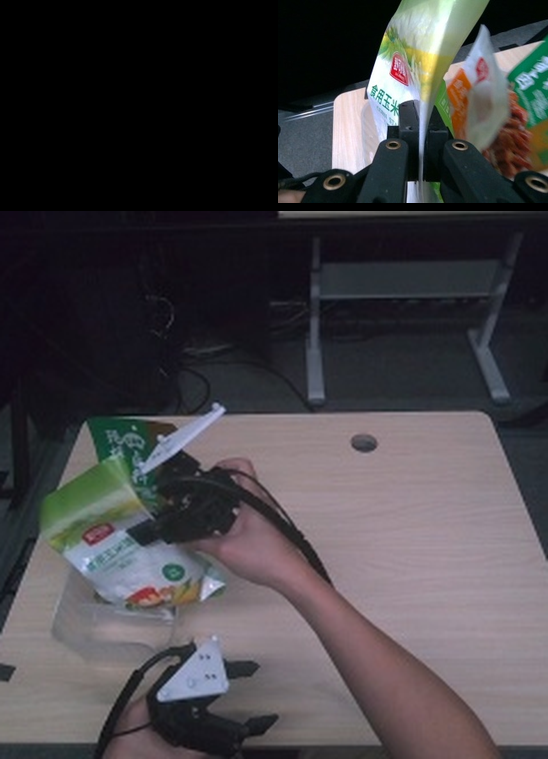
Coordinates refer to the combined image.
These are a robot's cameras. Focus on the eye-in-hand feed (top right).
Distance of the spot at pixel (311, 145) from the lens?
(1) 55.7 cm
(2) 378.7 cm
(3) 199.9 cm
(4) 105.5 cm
4
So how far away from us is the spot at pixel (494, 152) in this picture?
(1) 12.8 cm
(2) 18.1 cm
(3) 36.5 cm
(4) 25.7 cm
4
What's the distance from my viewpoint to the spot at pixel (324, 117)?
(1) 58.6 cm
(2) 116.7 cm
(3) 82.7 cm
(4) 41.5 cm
2
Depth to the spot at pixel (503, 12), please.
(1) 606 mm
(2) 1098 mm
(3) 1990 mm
2
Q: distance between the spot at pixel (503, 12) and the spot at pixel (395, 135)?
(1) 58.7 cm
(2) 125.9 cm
2
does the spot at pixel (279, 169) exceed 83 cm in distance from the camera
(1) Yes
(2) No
2
